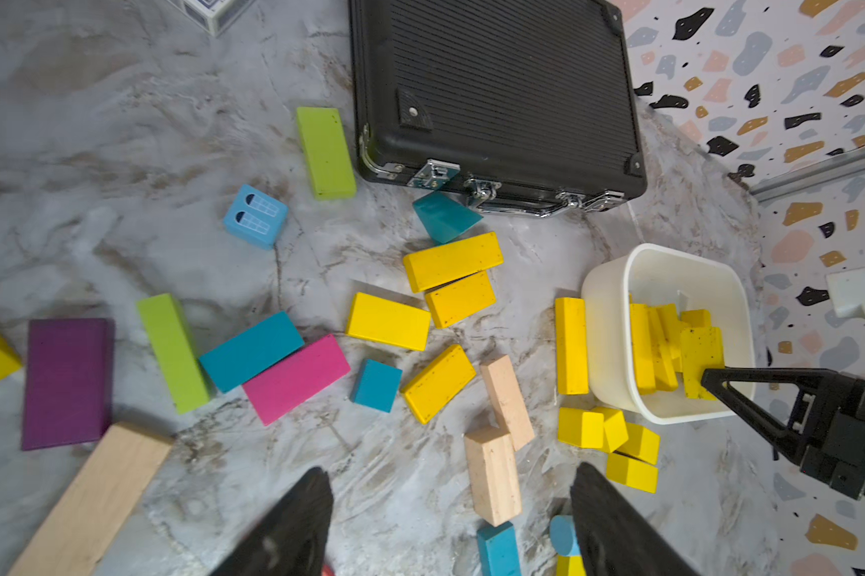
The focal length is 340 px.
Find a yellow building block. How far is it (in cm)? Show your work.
Location: (436, 266)
Endpoints: (448, 243), (458, 278)
Span in the image = sqrt((458 - 448)^2 + (278 - 243)^2) = 36 px
Real span: about 2.9 cm
Depth = focal length * real span / span in the image = 340 * 2.9 / 36 = 27.4 cm
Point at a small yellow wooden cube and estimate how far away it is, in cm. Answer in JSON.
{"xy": [580, 423], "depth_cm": 31.4}
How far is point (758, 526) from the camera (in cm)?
49.8
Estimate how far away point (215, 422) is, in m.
0.21
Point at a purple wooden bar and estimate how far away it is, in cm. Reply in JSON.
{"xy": [67, 414], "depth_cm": 16.8}
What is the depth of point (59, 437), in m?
0.17
